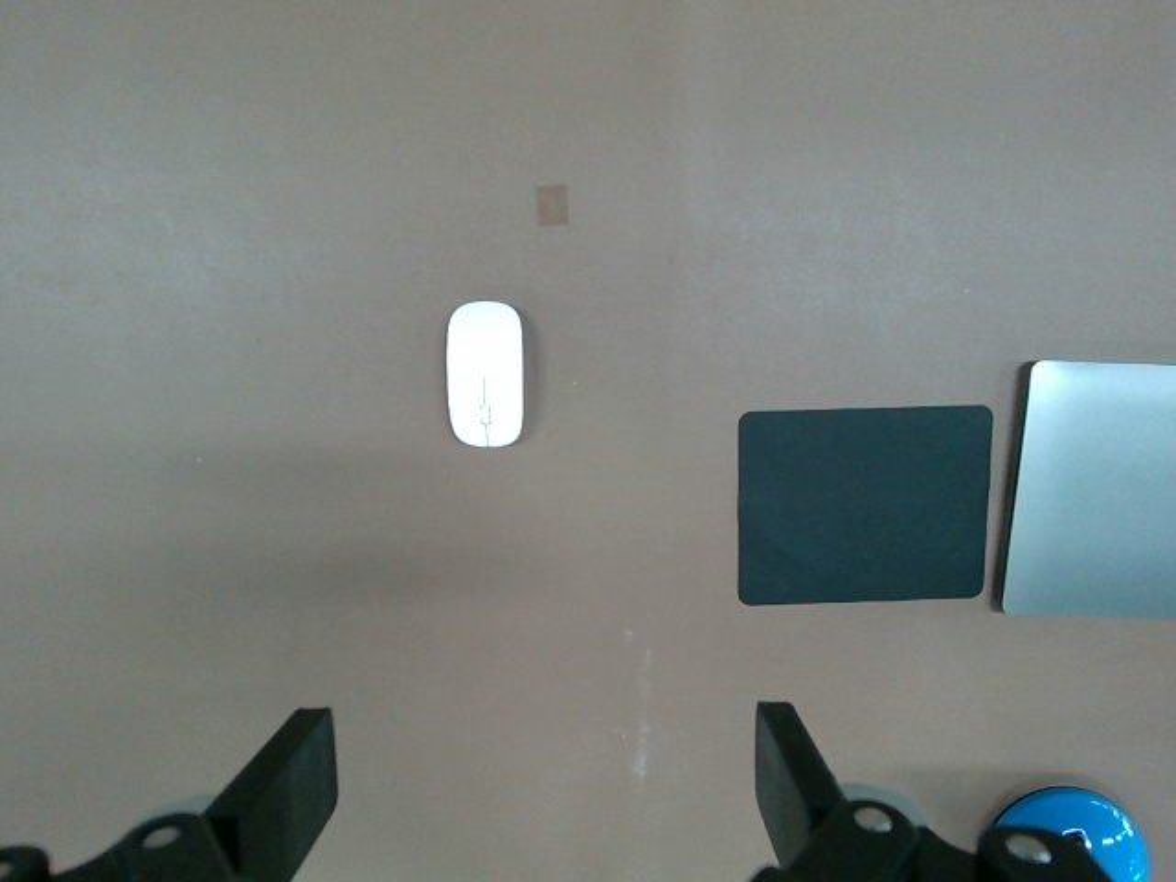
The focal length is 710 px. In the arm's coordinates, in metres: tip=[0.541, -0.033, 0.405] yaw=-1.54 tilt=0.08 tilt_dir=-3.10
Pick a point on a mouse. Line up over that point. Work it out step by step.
Mouse: pixel (484, 340)
Going straight down, the gripper lands at: (580, 442)
Offset right in the image ~ -0.073 m
Offset up in the image ~ 0.082 m
Image right, in the arm's axes = (cos(yaw), sin(yaw)) = (cos(-1.54), sin(-1.54)) = (0.031, -1.000)
Image up, in the arm's axes = (-sin(yaw), cos(yaw)) = (1.000, 0.031)
Move = offset right * image right + offset up * image up = -0.073 * (0.031, -1.000) + 0.082 * (1.000, 0.031) = (0.080, 0.076) m
New position = tip + move = (0.541, -0.033) + (0.080, 0.076) = (0.621, 0.043) m
Distance to move = sqrt(0.080**2 + 0.076**2) = 0.110 m
Lined up before moving (within 0.02 m)? 0.110 >= 0.02, so no
